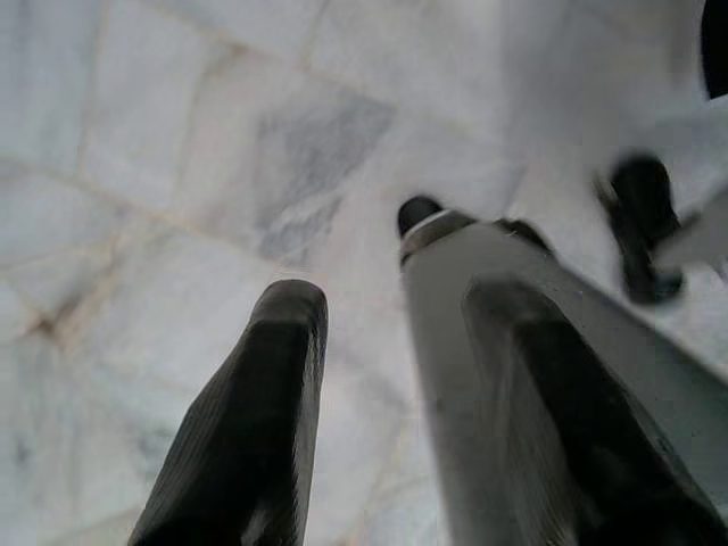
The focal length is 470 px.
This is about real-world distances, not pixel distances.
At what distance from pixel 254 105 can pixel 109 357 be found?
430mm

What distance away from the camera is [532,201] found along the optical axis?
1.994 ft

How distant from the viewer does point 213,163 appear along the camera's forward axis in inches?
24.52

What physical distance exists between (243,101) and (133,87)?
15.2cm

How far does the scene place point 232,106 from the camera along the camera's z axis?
0.607 metres

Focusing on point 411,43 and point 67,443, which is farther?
point 67,443

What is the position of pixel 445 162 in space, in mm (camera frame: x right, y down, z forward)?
(102, -148, 604)

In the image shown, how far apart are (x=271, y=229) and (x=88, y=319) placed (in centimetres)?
31.2

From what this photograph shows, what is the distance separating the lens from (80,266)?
662mm

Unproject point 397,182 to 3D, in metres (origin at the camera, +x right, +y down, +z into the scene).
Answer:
(0.040, -0.123, 0.613)

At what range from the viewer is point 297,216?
629mm

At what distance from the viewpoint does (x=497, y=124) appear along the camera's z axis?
23.28 inches

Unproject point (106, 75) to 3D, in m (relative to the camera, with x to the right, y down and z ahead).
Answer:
(-0.350, -0.268, 0.610)

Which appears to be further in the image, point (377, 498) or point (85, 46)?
point (377, 498)

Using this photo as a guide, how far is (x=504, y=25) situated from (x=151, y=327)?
2.071ft

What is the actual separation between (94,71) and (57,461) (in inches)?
23.63

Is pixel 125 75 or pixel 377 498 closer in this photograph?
pixel 125 75

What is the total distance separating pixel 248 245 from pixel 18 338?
391 millimetres

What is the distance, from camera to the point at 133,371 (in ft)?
2.263

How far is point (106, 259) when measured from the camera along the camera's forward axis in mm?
658

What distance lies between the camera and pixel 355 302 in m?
0.647
